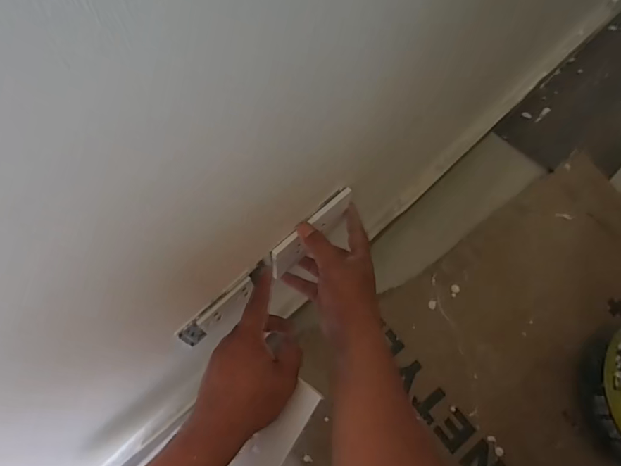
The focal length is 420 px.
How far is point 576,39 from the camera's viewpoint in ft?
3.007

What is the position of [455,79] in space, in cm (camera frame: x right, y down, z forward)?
(28.8, -30.5, 83.1)

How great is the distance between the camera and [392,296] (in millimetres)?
752

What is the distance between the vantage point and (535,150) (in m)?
0.894

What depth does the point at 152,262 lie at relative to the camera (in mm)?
618

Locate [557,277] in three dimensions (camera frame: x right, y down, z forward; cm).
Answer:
(46.6, 8.4, 79.2)

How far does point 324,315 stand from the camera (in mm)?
434

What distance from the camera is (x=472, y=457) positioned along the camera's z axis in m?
0.656

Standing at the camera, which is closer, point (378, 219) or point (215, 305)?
point (215, 305)

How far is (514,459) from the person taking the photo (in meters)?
0.666

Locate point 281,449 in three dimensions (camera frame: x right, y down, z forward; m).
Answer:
(-0.027, 0.205, 0.397)

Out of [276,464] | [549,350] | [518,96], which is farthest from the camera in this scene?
[518,96]

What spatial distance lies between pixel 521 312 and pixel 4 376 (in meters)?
0.799

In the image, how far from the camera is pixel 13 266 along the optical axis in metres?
0.501

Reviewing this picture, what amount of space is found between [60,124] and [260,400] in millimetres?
396

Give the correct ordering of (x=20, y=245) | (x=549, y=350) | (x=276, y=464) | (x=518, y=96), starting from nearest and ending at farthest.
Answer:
1. (x=276, y=464)
2. (x=20, y=245)
3. (x=549, y=350)
4. (x=518, y=96)

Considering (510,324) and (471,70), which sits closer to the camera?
(510,324)

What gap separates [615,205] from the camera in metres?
0.833

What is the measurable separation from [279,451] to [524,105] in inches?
35.14

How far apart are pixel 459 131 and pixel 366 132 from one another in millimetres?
174

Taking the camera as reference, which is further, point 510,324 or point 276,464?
point 510,324

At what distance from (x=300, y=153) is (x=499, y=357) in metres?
0.511

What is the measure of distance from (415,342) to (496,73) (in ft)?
1.753
